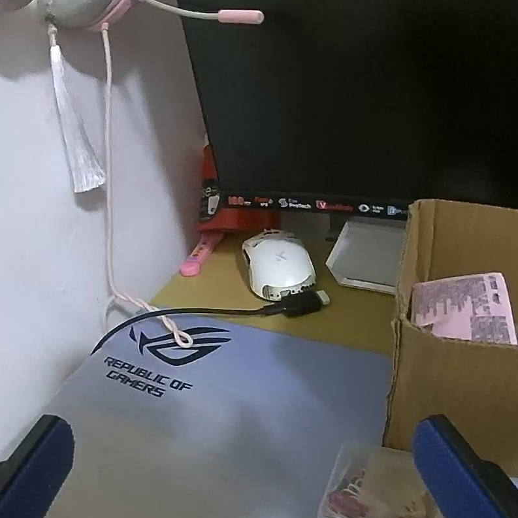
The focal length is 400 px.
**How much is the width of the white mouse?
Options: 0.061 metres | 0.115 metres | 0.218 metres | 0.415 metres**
0.061 metres

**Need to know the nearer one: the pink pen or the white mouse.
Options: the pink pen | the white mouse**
the white mouse

